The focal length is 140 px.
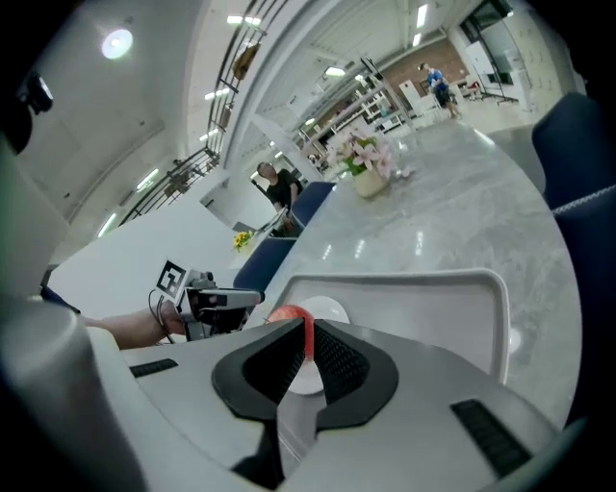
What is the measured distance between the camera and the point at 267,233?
1.225 metres

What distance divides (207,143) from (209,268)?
440.4cm

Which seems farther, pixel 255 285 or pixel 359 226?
pixel 255 285

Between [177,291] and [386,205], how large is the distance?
0.473 meters

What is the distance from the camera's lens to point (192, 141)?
14.558ft

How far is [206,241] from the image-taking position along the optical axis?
246.4cm

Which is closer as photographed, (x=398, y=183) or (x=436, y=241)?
(x=436, y=241)

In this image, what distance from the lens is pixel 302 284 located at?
342mm

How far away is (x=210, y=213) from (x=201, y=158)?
3.196m

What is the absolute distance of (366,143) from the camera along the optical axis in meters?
0.315

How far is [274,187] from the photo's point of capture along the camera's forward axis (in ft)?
5.679

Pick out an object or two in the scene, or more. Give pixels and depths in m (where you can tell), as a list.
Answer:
- plate (328, 309): 0.244 m
- apple (287, 313)

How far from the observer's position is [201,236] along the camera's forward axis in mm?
2418

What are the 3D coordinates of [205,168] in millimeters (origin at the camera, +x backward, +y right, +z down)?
(-4005, -3553, -2763)

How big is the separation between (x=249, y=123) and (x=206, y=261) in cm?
300.6

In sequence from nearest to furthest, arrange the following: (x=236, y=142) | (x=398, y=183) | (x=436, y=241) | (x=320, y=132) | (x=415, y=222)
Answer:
(x=436, y=241) < (x=415, y=222) < (x=398, y=183) < (x=320, y=132) < (x=236, y=142)

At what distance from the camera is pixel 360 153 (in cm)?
32.3

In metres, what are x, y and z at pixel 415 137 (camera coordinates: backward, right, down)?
(-0.469, 0.474, -0.497)
